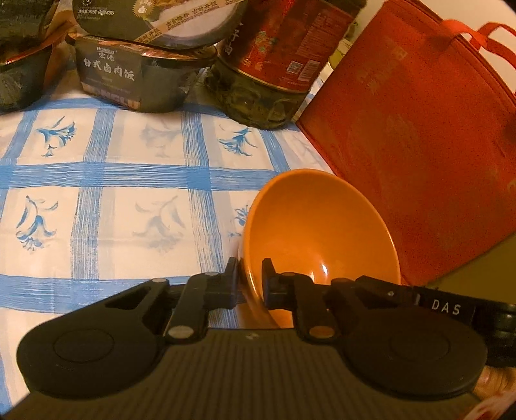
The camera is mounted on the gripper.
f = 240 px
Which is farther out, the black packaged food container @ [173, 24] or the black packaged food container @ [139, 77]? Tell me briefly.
The black packaged food container @ [139, 77], I'd say.
